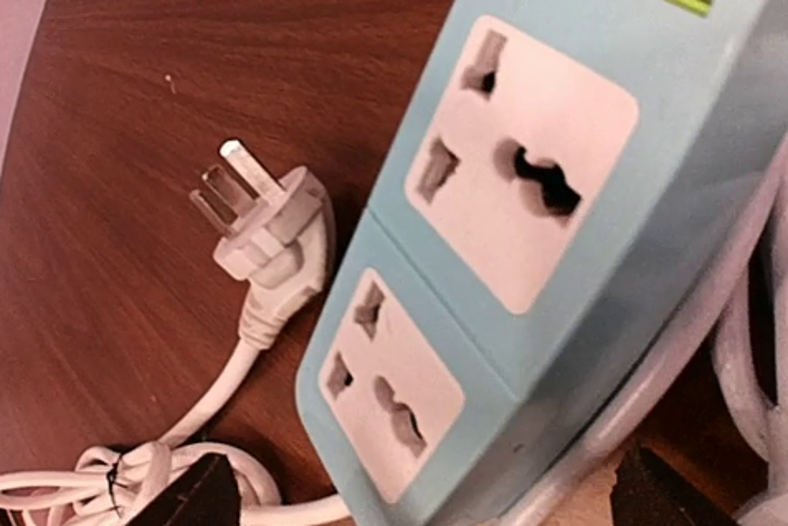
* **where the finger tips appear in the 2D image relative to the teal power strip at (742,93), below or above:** Below.
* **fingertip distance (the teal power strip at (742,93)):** 3.3 in.
